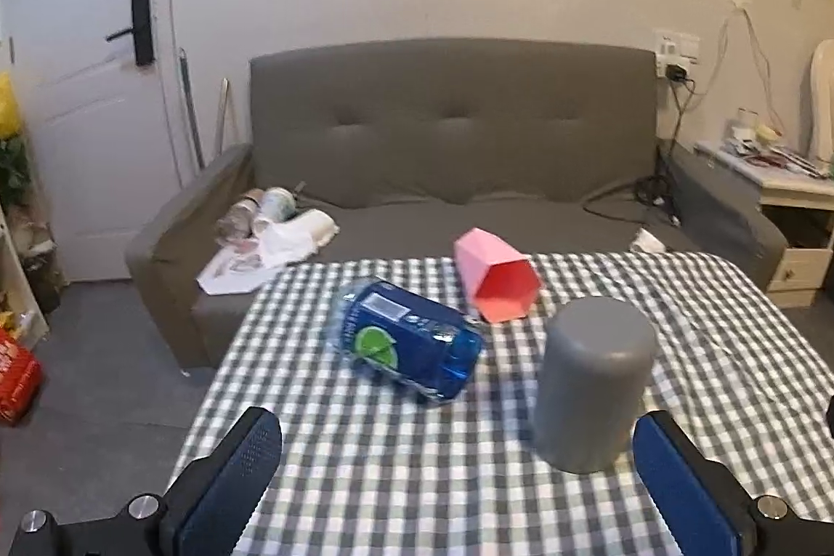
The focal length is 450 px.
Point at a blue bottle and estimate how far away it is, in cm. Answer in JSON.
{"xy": [422, 342], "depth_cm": 30.3}
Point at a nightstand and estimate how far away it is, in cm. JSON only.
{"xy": [801, 264], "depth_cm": 115.9}
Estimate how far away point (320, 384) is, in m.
0.346
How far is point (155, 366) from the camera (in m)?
1.083
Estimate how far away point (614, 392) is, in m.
0.234
